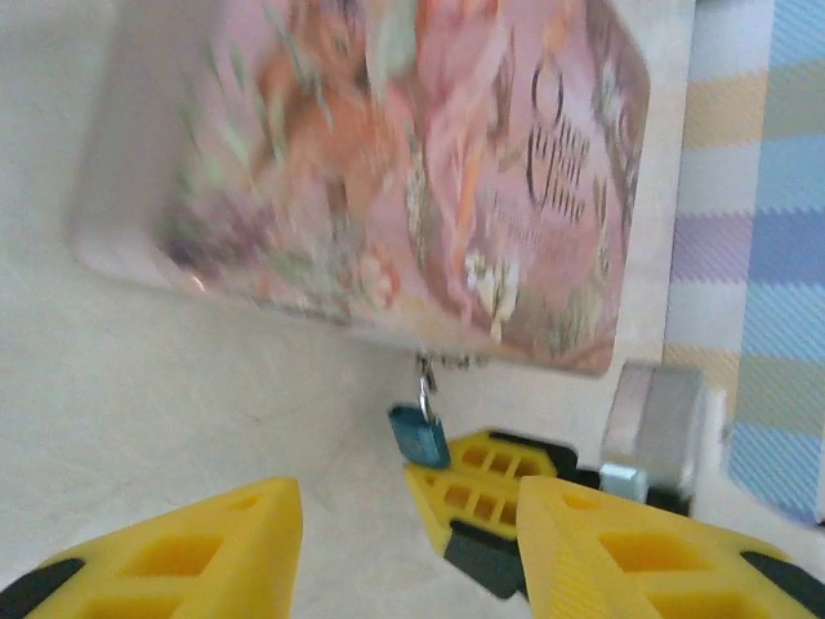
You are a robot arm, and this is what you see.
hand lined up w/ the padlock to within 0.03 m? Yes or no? No
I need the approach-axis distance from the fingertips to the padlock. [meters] 0.097 m
